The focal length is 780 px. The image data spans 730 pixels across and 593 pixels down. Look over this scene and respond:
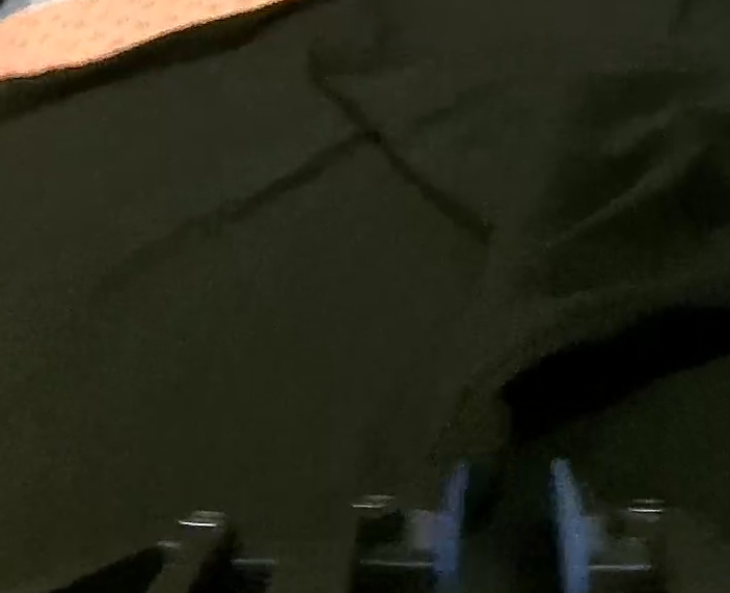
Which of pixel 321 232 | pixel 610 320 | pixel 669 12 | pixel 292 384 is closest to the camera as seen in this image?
pixel 610 320

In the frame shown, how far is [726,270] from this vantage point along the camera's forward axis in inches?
8.04

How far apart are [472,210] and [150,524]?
0.138 meters

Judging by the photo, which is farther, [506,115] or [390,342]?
[506,115]

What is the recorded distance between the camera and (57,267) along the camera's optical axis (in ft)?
0.908

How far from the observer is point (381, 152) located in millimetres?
287

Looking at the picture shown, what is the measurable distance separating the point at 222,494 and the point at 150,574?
0.116 m

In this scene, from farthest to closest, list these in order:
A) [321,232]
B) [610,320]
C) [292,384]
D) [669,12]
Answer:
[669,12] → [321,232] → [292,384] → [610,320]

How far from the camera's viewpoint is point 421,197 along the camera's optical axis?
10.46 inches

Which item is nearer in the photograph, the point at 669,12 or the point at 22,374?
the point at 22,374

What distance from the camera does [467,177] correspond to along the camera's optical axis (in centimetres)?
26.0

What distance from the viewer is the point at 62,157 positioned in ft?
1.084

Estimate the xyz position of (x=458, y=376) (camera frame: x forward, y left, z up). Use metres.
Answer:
(0.203, -0.024, -0.021)

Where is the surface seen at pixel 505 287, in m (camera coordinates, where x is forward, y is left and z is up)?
(0.218, -0.040, 0.003)

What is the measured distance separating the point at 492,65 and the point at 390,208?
3.36 inches

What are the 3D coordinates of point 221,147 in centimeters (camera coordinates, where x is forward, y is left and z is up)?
(30.8, 5.9, 5.9)

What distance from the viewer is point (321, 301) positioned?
0.241 metres

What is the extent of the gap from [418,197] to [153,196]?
10.6 centimetres

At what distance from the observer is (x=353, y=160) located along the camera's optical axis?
0.287 meters

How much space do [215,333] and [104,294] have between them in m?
0.051

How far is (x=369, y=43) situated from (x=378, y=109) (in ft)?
0.173

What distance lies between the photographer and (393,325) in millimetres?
229

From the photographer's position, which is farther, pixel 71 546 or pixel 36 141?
pixel 36 141
